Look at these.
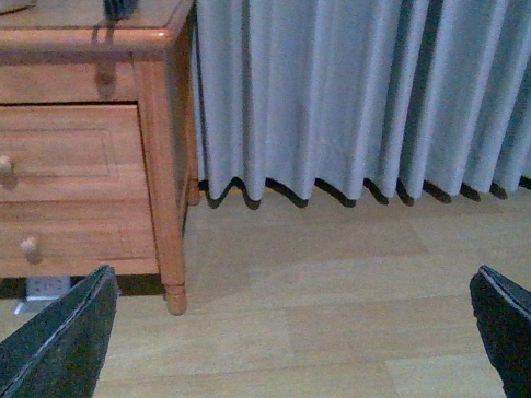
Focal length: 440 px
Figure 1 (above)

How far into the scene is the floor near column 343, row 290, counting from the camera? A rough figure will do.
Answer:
About 895 mm
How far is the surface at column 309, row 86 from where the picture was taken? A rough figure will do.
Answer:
About 904 mm
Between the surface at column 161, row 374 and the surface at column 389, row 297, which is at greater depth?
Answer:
The surface at column 389, row 297
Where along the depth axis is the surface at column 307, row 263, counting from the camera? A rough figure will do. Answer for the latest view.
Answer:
About 959 mm
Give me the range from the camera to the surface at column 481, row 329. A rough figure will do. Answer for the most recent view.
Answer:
About 99 mm
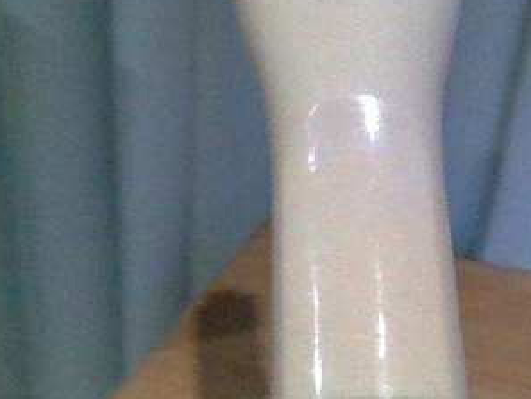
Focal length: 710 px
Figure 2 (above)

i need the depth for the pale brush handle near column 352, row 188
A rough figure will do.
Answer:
About 87 mm
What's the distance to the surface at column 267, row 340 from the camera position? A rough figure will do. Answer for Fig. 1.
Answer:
About 782 mm
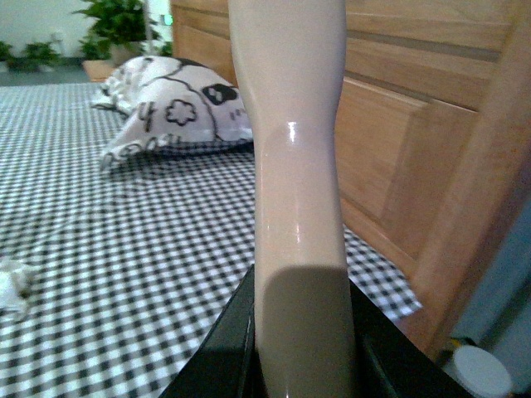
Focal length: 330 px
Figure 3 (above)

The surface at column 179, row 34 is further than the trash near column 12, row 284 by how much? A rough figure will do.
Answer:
About 859 mm
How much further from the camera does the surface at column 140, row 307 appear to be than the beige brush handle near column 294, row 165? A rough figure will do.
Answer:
About 326 mm
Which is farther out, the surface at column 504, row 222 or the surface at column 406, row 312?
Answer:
The surface at column 406, row 312
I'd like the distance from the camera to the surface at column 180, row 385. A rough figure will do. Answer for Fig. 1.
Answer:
About 700 mm
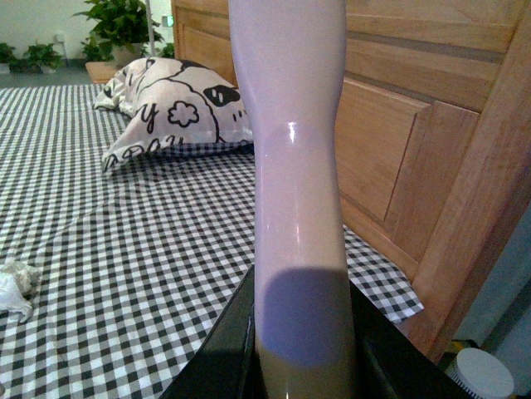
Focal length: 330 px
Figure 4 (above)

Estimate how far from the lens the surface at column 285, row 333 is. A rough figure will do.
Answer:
About 70 mm
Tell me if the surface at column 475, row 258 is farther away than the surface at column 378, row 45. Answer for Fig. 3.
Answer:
Nope
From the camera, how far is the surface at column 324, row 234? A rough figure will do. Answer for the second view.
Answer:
About 85 mm
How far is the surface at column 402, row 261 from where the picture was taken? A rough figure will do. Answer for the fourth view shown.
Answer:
About 505 mm
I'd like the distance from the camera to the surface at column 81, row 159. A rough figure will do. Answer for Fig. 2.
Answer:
About 733 mm
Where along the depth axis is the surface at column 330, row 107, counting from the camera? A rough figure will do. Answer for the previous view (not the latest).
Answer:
About 96 mm
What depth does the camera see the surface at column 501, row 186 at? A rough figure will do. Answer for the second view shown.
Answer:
About 617 mm
